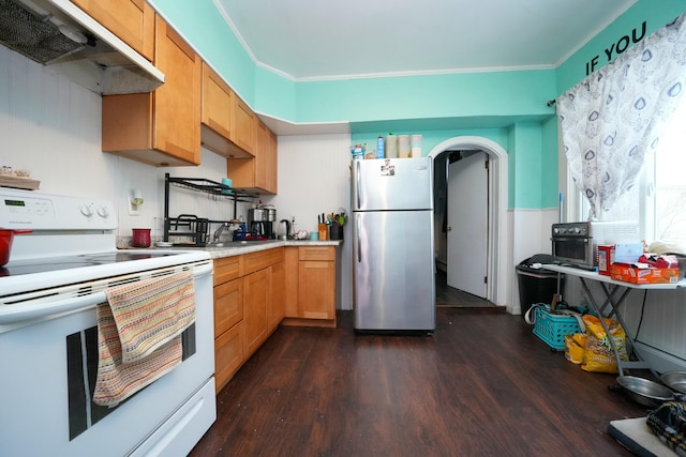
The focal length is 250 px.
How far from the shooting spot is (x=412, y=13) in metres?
1.96

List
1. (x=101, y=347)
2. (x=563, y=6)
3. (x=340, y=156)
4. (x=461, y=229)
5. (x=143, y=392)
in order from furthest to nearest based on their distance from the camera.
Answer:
(x=461, y=229) → (x=340, y=156) → (x=563, y=6) → (x=143, y=392) → (x=101, y=347)

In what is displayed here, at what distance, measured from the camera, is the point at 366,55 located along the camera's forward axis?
2.43 meters

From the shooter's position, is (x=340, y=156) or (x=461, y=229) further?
(x=461, y=229)

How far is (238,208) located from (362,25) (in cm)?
207

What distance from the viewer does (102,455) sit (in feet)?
2.36

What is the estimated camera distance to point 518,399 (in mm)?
1439

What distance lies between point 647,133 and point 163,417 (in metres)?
3.06

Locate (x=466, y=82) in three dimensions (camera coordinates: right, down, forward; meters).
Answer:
(1.30, -1.54, 2.66)

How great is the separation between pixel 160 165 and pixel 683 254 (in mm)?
3346

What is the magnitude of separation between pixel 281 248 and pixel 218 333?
110 cm

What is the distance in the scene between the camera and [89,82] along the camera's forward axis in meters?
1.32

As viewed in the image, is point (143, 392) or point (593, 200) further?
point (593, 200)

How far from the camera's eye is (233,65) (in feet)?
7.01

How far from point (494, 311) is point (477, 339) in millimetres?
893

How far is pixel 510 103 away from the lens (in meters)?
2.62

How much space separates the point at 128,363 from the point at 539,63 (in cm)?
384

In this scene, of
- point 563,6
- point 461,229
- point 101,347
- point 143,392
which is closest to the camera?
point 101,347

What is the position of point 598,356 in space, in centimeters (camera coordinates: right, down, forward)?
(174, 87, 171)

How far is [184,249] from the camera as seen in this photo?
133 cm

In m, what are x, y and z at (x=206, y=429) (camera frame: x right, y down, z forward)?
(-0.64, 0.94, 1.18)

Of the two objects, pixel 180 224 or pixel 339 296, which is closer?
pixel 180 224

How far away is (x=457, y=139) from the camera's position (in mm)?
2957
